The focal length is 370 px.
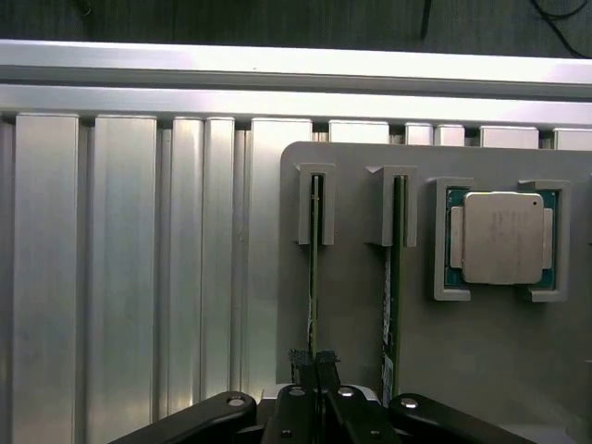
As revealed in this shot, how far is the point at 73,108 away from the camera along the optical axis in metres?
0.18

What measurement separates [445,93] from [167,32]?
104.4cm

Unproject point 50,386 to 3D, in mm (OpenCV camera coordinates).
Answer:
(-125, 81, 183)

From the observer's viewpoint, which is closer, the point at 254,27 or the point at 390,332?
the point at 390,332

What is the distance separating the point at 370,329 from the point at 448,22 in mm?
1158

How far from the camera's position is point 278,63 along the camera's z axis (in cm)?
18.7

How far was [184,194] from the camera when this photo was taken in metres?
0.19

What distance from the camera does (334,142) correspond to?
18.2 cm

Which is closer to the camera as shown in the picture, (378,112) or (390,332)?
(390,332)

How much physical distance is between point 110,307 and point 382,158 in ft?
0.51

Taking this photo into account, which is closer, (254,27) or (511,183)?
(511,183)

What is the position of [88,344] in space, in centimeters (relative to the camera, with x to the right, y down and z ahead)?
(-10.6, 6.1, 18.4)

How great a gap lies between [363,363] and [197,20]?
110.3 centimetres

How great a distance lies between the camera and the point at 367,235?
0.587ft

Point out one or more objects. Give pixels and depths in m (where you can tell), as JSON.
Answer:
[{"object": "ram", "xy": [314, 269]}, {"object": "grey holder", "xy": [351, 296], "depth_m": 0.179}]

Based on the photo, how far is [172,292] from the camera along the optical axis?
0.609 ft

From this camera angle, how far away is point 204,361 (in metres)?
0.19

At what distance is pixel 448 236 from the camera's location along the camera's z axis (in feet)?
0.56
